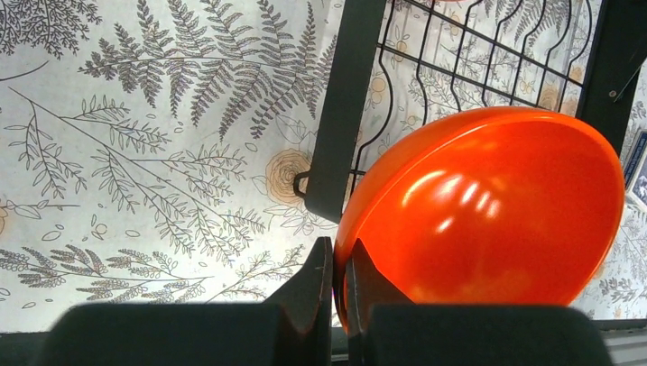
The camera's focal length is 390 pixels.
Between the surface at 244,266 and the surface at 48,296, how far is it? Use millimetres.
111

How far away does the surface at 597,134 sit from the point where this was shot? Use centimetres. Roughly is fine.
12

